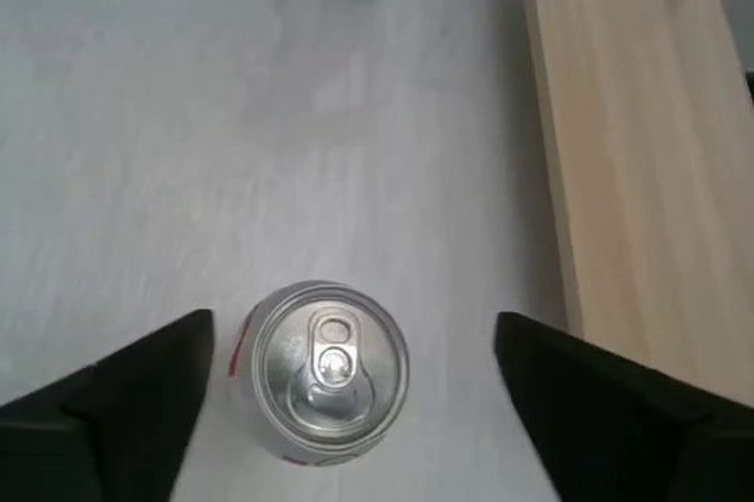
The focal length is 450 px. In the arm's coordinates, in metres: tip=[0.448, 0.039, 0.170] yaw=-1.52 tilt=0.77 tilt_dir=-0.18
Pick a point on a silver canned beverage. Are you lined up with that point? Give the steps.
Silver canned beverage: at (324, 366)
Where the gripper would land if lowered vertically: (320, 357)
Offset right in the picture ≈ 0.001 m
Offset up in the picture ≈ -0.003 m
Picture right, in the arm's axes = (cos(yaw), sin(yaw)) = (cos(-1.52), sin(-1.52)) = (0.051, -0.999)
Picture up, in the arm's axes = (-sin(yaw), cos(yaw)) = (0.999, 0.051)
Move = offset right × picture right + offset up × picture up = 0.001 × (0.051, -0.999) + (-0.003) × (0.999, 0.051) = (-0.003, -0.001) m
New position = tip + move = (0.448, 0.039) + (-0.003, -0.001) = (0.445, 0.038) m
Distance to move = √((-0.003)² + (-0.001)²) = 0.003 m
Lined up (within 0.02 m)? 0.003 < 0.02, so yes
